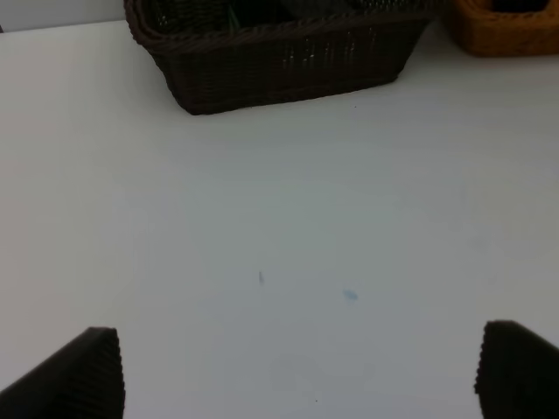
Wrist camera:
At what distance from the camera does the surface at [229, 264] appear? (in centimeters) about 43.8 cm
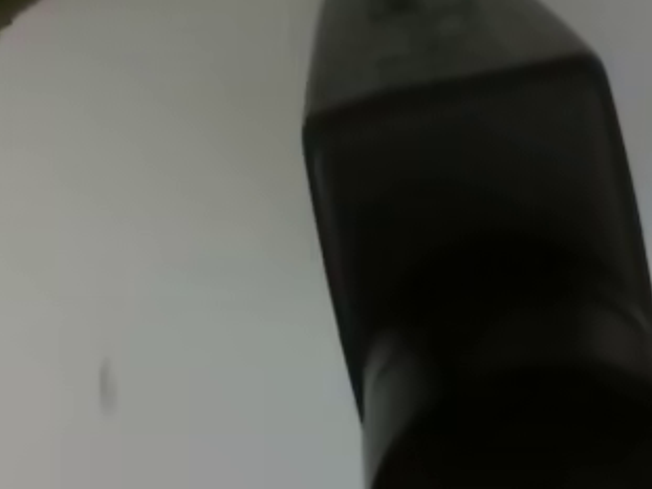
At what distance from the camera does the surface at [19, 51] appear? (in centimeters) about 24.0 cm
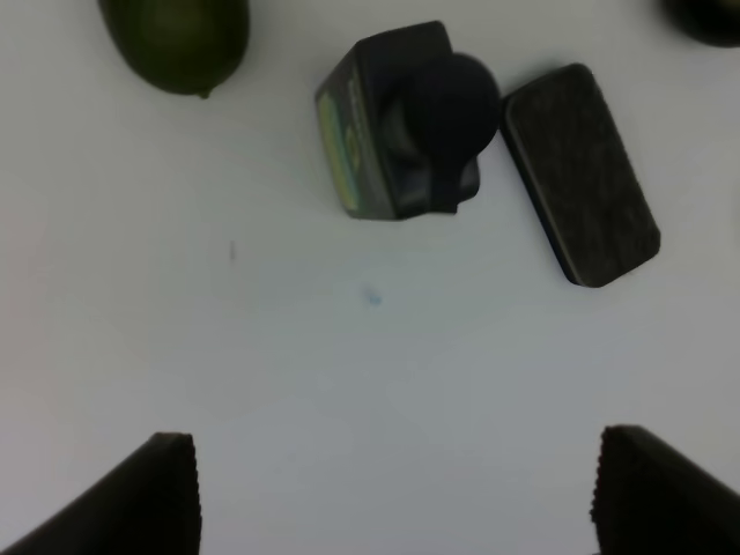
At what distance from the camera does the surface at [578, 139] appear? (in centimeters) about 35.9 cm
